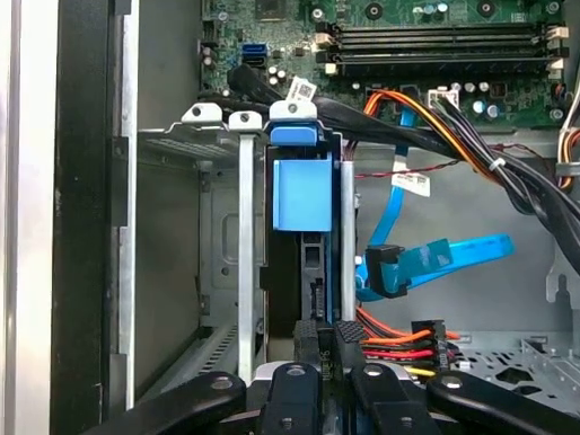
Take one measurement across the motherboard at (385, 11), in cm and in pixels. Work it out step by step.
Physical size ≈ 24.3 cm
Edges: (203, 11), (562, 11)
Apparent size = 562 - 203 = 359 px
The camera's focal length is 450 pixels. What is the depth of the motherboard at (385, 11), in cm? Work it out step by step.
Distance = focal length * physical size / apparent size = 450 * 24.3 / 359 = 30.5 cm
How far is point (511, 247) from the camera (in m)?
0.181
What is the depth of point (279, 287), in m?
0.167
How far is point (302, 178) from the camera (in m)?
0.163
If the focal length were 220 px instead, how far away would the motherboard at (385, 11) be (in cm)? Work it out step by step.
Distance = focal length * physical size / apparent size = 220 * 24.3 / 359 = 14.9 cm
